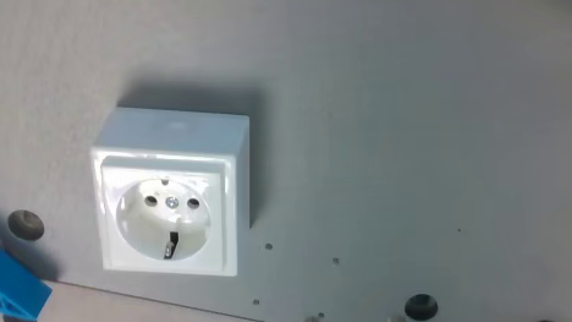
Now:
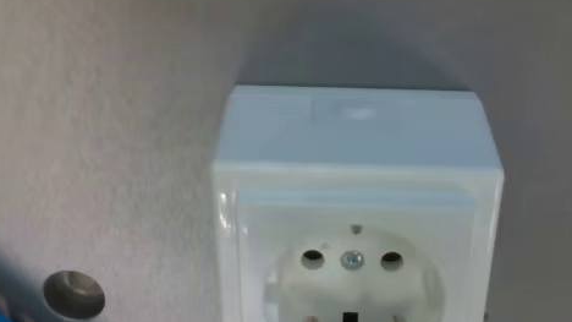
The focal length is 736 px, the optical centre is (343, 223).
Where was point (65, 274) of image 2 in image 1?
[21, 213]
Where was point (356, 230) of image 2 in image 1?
[164, 183]
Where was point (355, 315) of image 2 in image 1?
[176, 233]
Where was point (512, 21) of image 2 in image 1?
[263, 79]
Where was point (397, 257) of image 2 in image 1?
[196, 201]
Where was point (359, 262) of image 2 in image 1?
[176, 204]
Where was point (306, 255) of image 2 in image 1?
[147, 198]
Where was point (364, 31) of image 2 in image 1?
[185, 81]
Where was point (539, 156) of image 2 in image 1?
[288, 152]
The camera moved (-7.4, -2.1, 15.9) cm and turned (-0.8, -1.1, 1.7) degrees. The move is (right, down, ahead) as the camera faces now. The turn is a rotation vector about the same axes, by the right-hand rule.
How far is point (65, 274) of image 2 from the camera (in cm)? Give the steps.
In image 1: (21, 213)
Lens distortion: small
Corrected for the turn = (21, 213) rotated by (0.8, 1.1, -1.7) degrees = (37, 212)
Disparity in y = 212 − 274 = -62 px
Pixels from centre = 212 − 223 = -11 px
Depth = (focal length × move down − pixels from centre × move ahead) / disparity = (736 × (-2.1) − (-11) × 15.9) / (-62) = (-1545.6 − (-174.9)) / (-62) = -1370.7 / (-62) = 22.1 cm
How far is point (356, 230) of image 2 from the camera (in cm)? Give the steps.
In image 1: (164, 183)
Lens distortion: small
Corrected for the turn = (164, 183) rotated by (0.8, 1.1, -1.7) degrees = (178, 178)
Disparity in x = 178 − 356 = -178 px
Pixels from centre = 178 − 343 = -165 px
Depth = (focal length × move right − pixels from centre × move ahead) / disparity = (736 × (-7.4) − (-165) × 15.9) / (-178) = (-5446.4 − (-2623.5)) / (-178) = -2822.9 / (-178) = 15.9 cm
